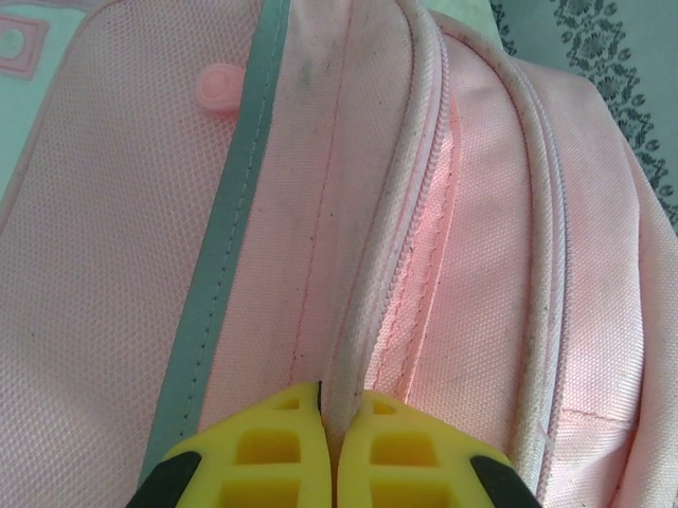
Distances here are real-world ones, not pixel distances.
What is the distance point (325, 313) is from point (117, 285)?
6.1cm

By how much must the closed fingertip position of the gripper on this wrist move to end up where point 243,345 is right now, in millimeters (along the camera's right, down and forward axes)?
(-23, -12, 11)

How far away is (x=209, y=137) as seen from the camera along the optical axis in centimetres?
12.0

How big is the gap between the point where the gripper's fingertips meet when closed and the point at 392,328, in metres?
0.022

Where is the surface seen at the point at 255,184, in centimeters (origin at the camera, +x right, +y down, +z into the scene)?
(-2.1, -2.0, 11.3)

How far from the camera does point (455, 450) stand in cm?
6.5

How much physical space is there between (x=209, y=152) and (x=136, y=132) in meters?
0.024

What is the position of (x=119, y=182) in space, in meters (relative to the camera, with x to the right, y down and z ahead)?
(-0.062, -0.022, 0.121)

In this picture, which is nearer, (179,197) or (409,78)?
(409,78)

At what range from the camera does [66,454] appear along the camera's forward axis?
107 mm

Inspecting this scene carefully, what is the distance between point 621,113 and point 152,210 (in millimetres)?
610

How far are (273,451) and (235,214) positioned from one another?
0.062 m

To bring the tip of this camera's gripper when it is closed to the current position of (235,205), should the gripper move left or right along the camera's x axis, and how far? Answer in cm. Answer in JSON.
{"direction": "left", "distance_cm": 2.7}

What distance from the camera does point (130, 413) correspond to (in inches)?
4.24

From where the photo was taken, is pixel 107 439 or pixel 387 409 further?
pixel 107 439

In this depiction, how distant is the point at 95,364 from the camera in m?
0.111

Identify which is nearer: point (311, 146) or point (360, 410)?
point (360, 410)

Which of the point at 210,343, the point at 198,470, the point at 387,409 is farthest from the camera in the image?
the point at 210,343

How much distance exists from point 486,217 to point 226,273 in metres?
0.070

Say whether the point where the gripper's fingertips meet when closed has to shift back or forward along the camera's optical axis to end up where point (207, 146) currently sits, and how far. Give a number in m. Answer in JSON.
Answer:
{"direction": "forward", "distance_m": 0.026}

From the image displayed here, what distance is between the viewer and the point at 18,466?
107 mm

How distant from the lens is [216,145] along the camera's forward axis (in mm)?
119

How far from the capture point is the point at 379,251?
7.9cm

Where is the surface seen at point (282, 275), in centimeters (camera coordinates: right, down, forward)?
(-1.3, 0.5, 10.7)

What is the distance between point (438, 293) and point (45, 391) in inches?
4.19

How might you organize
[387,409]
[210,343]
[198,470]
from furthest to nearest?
[210,343] > [387,409] > [198,470]

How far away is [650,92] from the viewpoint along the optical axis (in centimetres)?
49.7
